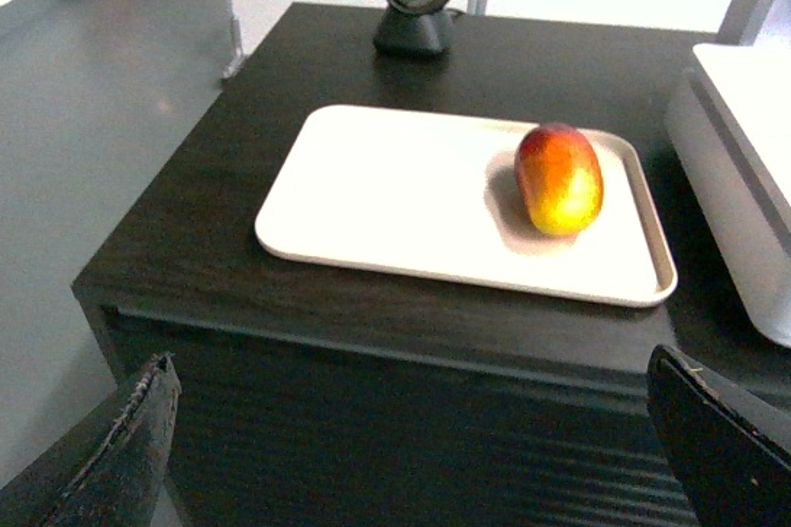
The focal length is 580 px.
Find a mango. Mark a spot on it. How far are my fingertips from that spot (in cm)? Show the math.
Where the fingertips would meet: pixel (406, 374), depth: about 10.0 cm
Mango: pixel (559, 177), depth: about 42.2 cm
Ahead = object depth - fingertip depth = 42.2 - 10.0 = 32.2 cm
Right of the fingertips: about 14.0 cm
Down from the fingertips: about -7.0 cm
Distance = sqrt(ahead^2 + right^2 + down^2) = sqrt(32.2^2 + 14.0^2 + (-7.0)^2) = 35.8 cm
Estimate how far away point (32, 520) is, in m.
0.065
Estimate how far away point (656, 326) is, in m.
0.382
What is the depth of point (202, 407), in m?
0.461
